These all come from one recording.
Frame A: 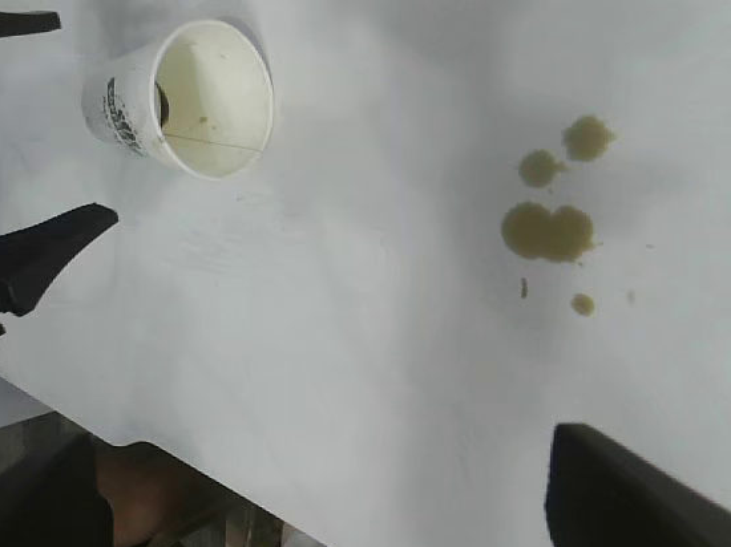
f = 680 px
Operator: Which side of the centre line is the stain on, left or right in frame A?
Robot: right
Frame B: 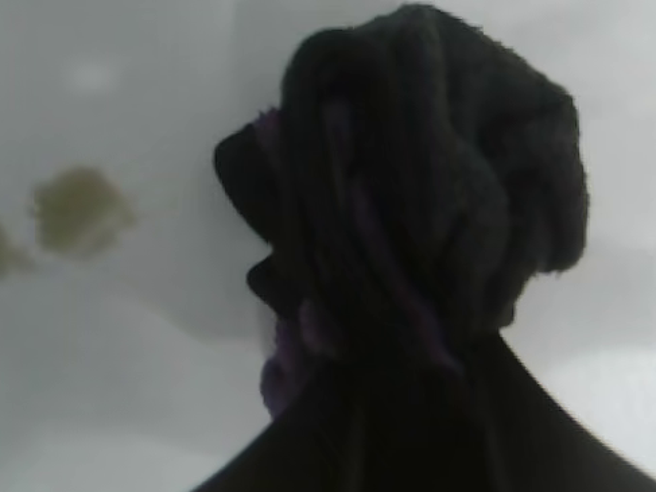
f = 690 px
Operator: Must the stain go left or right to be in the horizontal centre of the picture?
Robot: right
